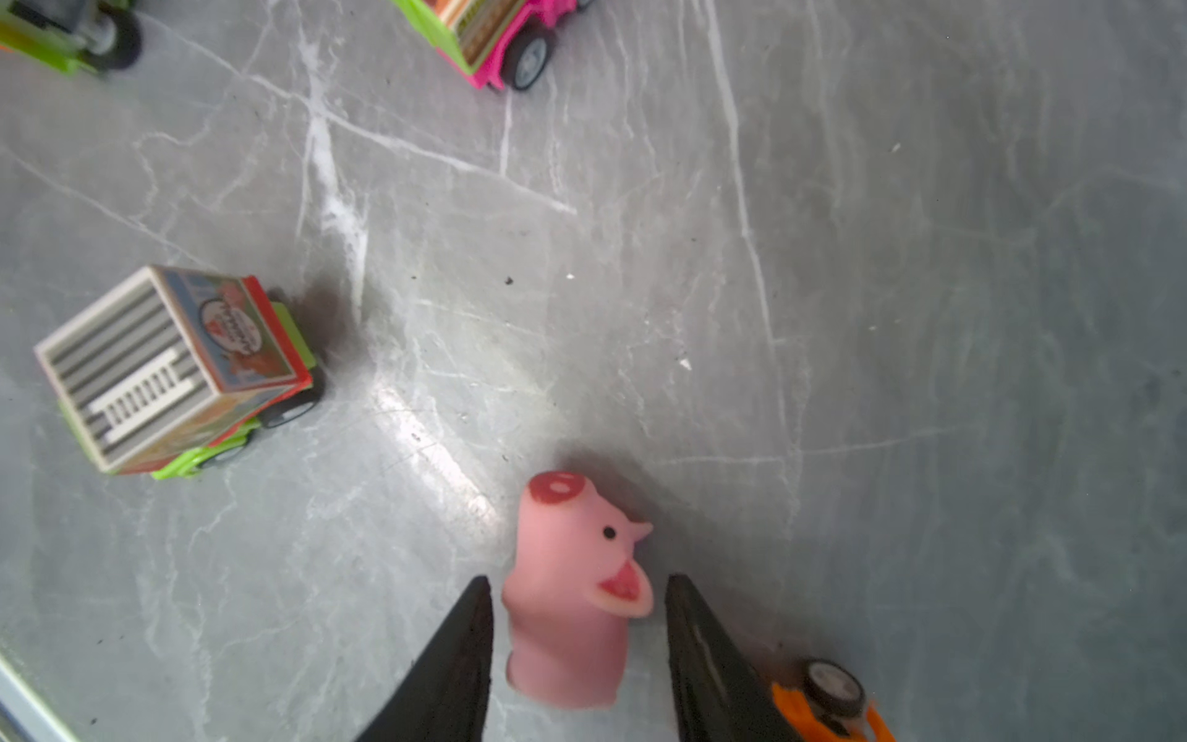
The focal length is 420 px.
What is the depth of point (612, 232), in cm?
10.6
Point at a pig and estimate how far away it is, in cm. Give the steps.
Pixel: (575, 588)
Endpoints: (506, 578), (652, 607)
Apparent size = sqrt((652 - 506)^2 + (607 - 578)^2) = 149 px
Real size: about 3.2 cm
Depth = focal length * real size / apparent size = 420 * 3.2 / 149 = 9.0 cm
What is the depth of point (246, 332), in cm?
8.9
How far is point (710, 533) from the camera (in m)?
0.109
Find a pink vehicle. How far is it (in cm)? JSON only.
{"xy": [496, 39], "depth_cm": 8.7}
